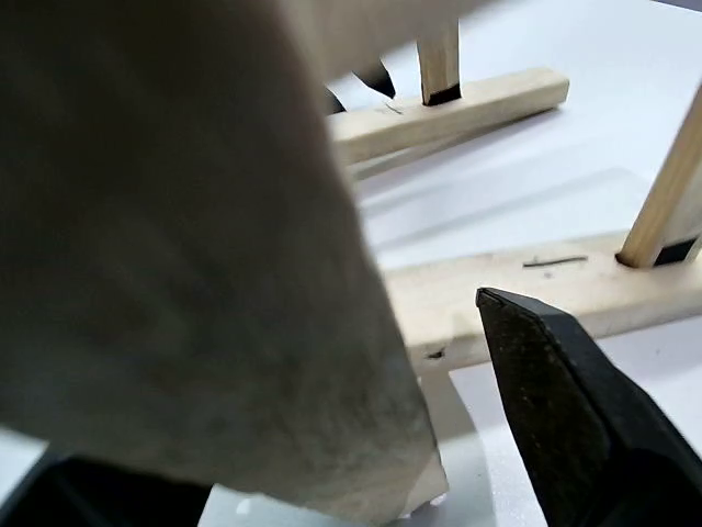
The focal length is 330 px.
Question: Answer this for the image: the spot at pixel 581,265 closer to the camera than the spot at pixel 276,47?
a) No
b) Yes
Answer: a) No

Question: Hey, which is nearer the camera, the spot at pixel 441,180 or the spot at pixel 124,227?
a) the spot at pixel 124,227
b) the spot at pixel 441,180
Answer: a) the spot at pixel 124,227

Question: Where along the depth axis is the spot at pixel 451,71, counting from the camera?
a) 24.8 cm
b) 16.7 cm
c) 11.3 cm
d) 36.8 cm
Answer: a) 24.8 cm

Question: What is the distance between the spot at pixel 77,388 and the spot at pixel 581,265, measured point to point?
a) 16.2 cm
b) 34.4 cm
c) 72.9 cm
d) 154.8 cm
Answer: a) 16.2 cm

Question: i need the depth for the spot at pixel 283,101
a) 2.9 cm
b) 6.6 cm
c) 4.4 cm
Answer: c) 4.4 cm

